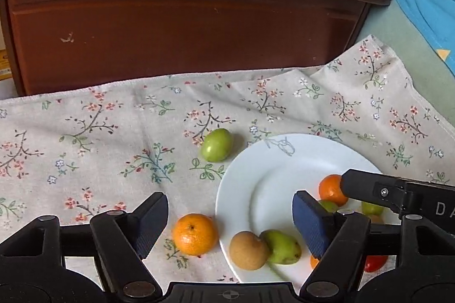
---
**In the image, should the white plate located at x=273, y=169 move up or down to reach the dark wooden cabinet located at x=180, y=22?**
up

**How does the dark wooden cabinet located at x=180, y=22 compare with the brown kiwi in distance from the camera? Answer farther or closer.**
farther

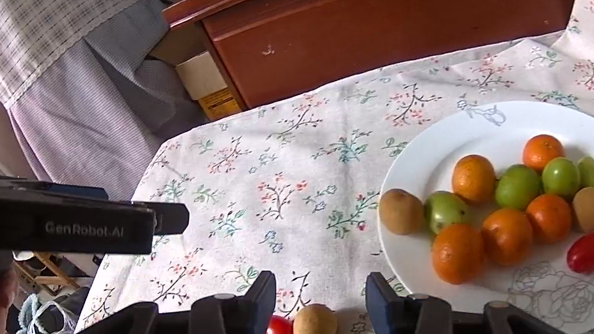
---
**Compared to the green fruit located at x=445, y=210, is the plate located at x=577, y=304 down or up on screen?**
down

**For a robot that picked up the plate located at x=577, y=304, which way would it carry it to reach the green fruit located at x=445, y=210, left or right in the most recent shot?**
left

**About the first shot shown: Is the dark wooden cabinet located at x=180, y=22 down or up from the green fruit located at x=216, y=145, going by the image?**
up

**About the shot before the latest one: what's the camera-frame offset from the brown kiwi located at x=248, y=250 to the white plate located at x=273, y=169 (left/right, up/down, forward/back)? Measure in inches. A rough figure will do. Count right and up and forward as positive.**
(+1, +2, +4)

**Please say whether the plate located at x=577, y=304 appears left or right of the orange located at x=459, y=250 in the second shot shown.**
right

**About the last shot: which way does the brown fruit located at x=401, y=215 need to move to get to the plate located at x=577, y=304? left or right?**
right

